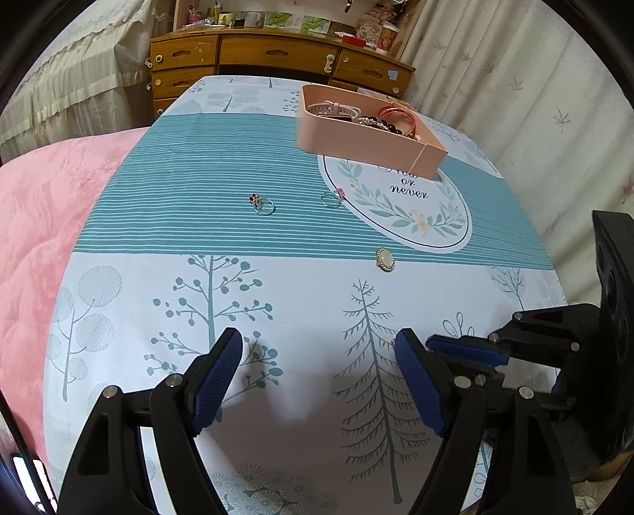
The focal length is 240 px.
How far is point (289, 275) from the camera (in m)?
0.165
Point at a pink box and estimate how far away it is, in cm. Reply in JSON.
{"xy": [369, 139], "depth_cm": 23.2}
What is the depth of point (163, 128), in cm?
22.6
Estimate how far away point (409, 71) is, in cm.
75.5
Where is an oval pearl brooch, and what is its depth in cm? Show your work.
Pixel: (385, 260)
Edges: (384, 247), (385, 272)
Size in the image = sqrt((385 - 384)**2 + (272 - 247)**2) = 25 px
True size ~ 2.0 cm
Depth = focal length * true size / size in the image = 240 * 2.0 / 25 = 19.2 cm
